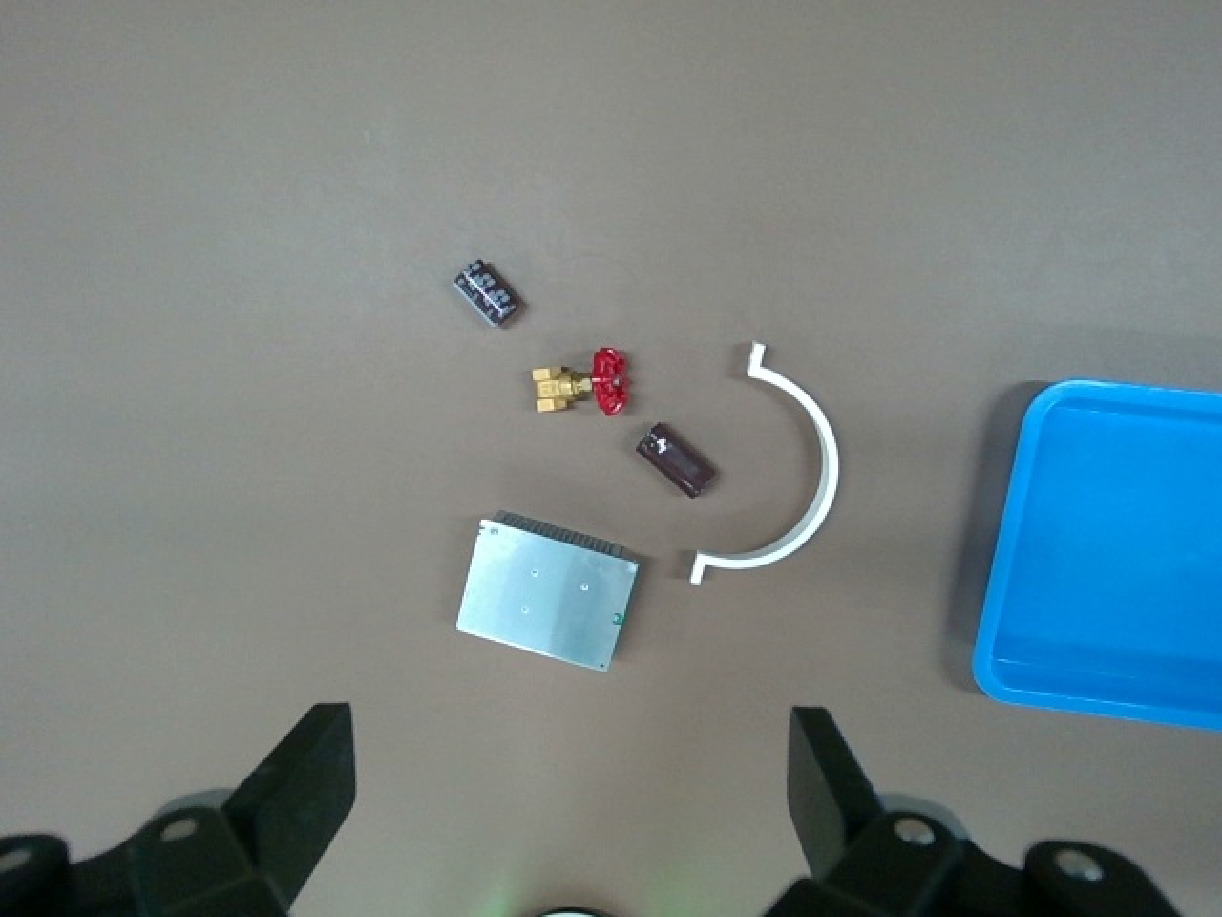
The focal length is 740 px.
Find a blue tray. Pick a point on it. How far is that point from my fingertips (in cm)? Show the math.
Where the fingertips would meet: pixel (570, 746), depth ≈ 16.4 cm
Blue tray: pixel (1100, 621), depth ≈ 60.5 cm
Forward = object depth − fingertip depth = 60.5 − 16.4 = 44.1 cm
Right of the fingertips ≈ 40.9 cm
Down from the fingertips ≈ 6.6 cm
Straight-line distance = √(forward² + right² + down²) = √(44.1² + 40.9² + 6.6²) = 60.5 cm
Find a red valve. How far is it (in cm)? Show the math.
Position in the image: (608, 373)
Edge pixels: (610, 348), (610, 415)
Size in pixels = 415 − 348 = 67 px
Real size ≈ 5.0 cm
Depth = focal length × real size ÷ size in pixels = 740 × 5.0 ÷ 67 = 55.2 cm
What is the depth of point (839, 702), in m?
0.635
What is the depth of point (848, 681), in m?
0.631
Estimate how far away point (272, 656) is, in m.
0.664
